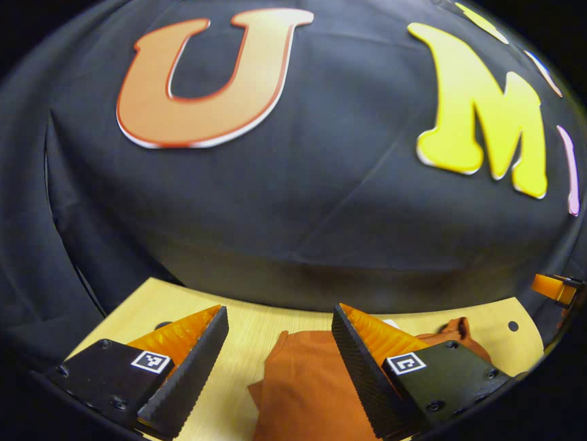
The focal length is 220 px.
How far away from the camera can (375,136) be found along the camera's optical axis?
18.1cm

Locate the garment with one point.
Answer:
(309,395)

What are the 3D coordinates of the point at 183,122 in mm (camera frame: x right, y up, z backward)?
(-116, 119, -189)

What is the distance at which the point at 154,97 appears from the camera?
0.178m

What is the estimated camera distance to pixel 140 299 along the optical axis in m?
0.298

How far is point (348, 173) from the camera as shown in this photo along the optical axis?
0.199m

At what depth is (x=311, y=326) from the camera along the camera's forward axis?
0.299 m

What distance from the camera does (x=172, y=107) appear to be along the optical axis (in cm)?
18.3

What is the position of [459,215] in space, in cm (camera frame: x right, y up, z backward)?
(19.3, 0.7, -20.0)

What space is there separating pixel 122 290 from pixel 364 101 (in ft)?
1.872

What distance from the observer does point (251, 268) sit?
10.84 inches

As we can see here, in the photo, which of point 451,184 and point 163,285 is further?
point 163,285

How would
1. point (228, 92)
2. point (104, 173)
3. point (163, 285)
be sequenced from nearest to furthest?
point (228, 92)
point (104, 173)
point (163, 285)

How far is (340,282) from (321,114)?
227mm

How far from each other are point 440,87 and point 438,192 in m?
0.133

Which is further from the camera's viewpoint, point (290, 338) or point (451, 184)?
point (290, 338)

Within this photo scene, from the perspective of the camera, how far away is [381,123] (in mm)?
175

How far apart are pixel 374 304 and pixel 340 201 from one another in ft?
0.669
